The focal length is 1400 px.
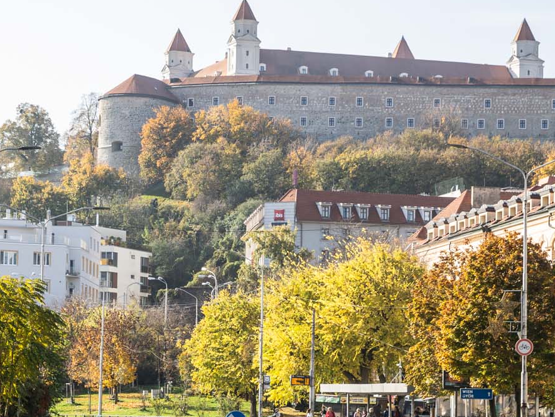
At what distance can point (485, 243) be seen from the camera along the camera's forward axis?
65644 mm

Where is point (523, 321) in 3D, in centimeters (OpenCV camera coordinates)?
(970, 448, 5635)

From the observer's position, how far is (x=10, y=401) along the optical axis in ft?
198

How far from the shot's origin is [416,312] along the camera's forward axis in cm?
7029

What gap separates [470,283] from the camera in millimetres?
63890

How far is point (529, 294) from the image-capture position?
6310 centimetres

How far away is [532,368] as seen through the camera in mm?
63111

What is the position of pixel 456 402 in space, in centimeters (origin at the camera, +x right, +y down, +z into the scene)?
(992, 1075, 7839)

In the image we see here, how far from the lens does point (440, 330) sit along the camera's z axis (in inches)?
2571

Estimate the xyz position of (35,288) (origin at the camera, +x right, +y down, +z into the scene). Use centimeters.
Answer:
(-1052, 346, 6011)

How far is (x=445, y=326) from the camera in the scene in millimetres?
64063

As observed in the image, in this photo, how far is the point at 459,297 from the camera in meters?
64.2
